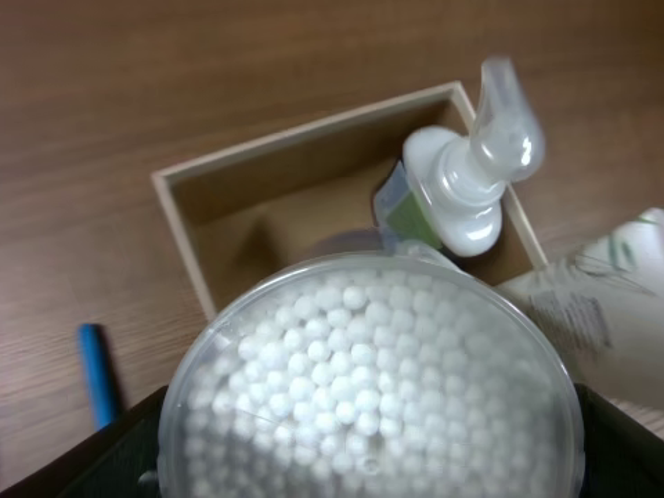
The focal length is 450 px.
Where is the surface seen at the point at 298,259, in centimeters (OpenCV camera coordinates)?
(-2.4, 0.8, 34.0)

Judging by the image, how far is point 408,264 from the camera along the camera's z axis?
3.26 inches

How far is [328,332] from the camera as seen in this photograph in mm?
86

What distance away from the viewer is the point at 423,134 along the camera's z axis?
0.854ft

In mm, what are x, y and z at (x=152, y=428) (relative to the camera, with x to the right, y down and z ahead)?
(-31, 31, 81)

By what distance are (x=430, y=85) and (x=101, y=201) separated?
0.278 meters

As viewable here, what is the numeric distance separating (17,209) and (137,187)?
7.7 cm

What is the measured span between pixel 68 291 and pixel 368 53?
295 millimetres

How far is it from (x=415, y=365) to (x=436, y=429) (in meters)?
0.014

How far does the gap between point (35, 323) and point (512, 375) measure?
1.062 ft

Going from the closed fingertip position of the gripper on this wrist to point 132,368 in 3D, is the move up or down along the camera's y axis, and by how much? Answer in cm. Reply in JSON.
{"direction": "down", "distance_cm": 4.6}

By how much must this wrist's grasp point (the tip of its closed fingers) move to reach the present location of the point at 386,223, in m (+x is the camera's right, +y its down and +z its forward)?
(0.031, -0.052, 0.229)

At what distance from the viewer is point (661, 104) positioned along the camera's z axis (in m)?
0.420

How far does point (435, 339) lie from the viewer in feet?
0.276

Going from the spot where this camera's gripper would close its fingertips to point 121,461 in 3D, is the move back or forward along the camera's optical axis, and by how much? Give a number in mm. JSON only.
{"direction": "back", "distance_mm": 23}

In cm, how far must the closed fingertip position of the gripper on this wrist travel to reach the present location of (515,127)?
15.3

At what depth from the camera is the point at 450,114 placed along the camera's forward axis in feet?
0.926

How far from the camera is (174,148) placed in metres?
0.348

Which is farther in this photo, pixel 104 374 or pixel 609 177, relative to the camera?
pixel 609 177

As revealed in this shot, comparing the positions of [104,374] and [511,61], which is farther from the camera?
[511,61]

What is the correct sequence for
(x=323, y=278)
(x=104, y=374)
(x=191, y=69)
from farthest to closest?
(x=191, y=69) > (x=104, y=374) > (x=323, y=278)

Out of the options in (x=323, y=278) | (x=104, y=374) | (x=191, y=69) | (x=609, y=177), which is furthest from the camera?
(x=609, y=177)

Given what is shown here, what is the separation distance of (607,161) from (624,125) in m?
0.047

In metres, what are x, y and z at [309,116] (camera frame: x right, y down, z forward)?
(-0.018, -0.107, 0.368)

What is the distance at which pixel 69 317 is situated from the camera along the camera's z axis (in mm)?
315

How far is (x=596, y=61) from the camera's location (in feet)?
1.377

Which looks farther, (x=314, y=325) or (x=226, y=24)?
(x=226, y=24)
